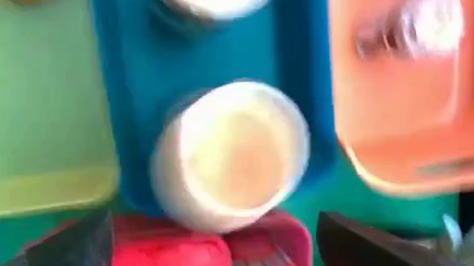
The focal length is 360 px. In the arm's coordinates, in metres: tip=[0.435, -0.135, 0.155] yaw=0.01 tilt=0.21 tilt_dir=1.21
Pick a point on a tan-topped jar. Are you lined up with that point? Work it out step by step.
Tan-topped jar: pixel (230, 155)
Where the gripper would land: (205, 193)
Offset right in the picture ≈ 0.011 m
Offset up in the picture ≈ 0.015 m
Picture right, in the arm's axes = (cos(yaw), sin(yaw)) = (cos(0.01), sin(0.01)) = (1.000, 0.010)
Picture up, in the arm's axes = (-sin(yaw), cos(yaw)) = (-0.010, 1.000)
Move = offset right · picture right + offset up · picture up = 0.011 · (1.000, 0.010) + 0.015 · (-0.010, 1.000) = (0.011, 0.015) m
New position = tip + move = (0.435, -0.135) + (0.011, 0.015) = (0.446, -0.120) m
Distance to move = √(0.011² + 0.015²) = 0.019 m
Lined up (within 0.02 m)? 0.019 < 0.02, so yes
